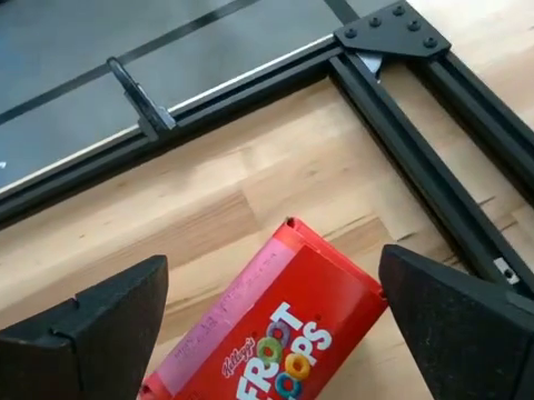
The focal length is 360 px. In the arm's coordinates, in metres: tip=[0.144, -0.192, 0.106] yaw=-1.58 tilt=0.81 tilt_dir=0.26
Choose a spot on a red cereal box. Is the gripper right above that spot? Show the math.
Red cereal box: pixel (273, 326)
Going straight down, the gripper lands at: (278, 264)
Error right in the image ≈ -0.003 m
Error up in the image ≈ -0.018 m
Image right, in the arm's axes = (cos(yaw), sin(yaw)) = (cos(-1.58), sin(-1.58)) = (-0.009, -1.000)
Image up, in the arm's axes = (-sin(yaw), cos(yaw)) = (1.000, -0.009)
Move = error right × image right + error up × image up = -0.003 × (-0.009, -1.000) + (-0.018) × (1.000, -0.009) = (-0.018, 0.003) m
Goal = tip + move = (0.144, -0.192) + (-0.018, 0.003) = (0.126, -0.189) m
Distance to move = √((-0.018)² + 0.003²) = 0.018 m
Lined up (within 0.02 m)? 0.018 < 0.02, so yes
